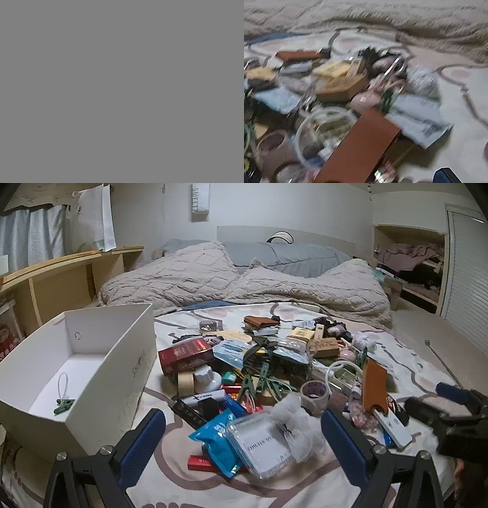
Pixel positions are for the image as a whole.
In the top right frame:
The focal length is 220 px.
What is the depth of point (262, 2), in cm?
75.6
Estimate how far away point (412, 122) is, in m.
0.25
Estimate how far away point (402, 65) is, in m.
0.39
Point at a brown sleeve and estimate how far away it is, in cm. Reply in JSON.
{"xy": [361, 154], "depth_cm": 21.7}
